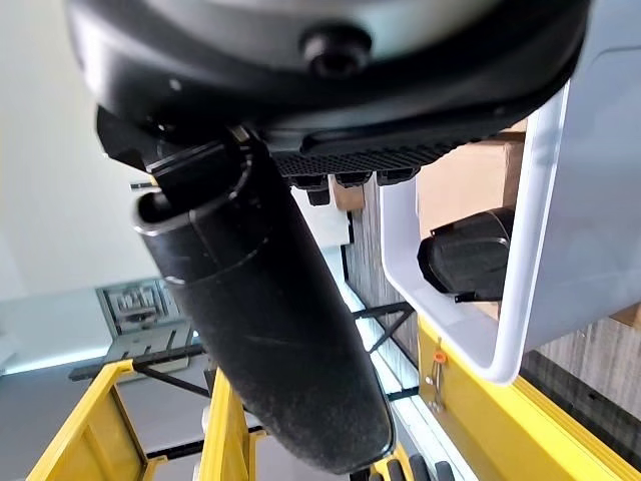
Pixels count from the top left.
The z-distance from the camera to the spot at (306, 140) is 6.4 cm.
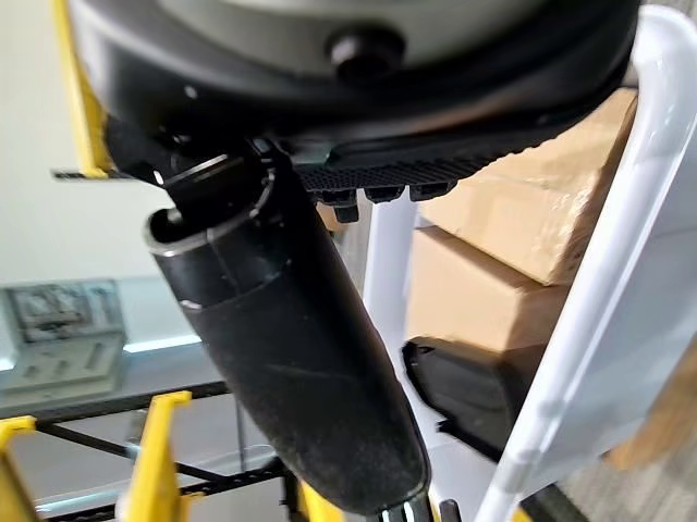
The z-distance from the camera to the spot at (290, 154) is 6.4 cm.
